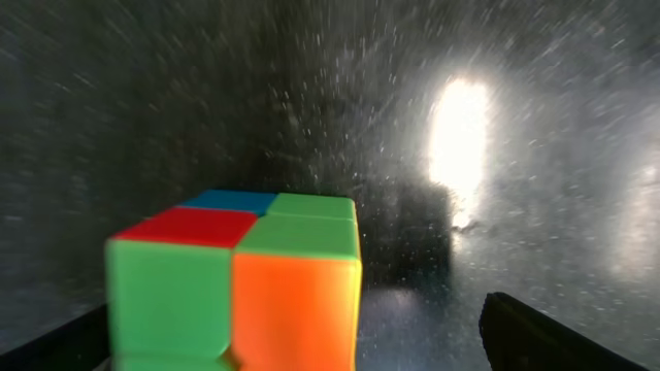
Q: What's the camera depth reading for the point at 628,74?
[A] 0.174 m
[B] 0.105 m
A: [B] 0.105 m
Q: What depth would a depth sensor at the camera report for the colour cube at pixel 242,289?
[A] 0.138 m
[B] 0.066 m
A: [B] 0.066 m
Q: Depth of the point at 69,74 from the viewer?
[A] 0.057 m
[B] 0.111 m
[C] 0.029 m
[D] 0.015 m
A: [B] 0.111 m
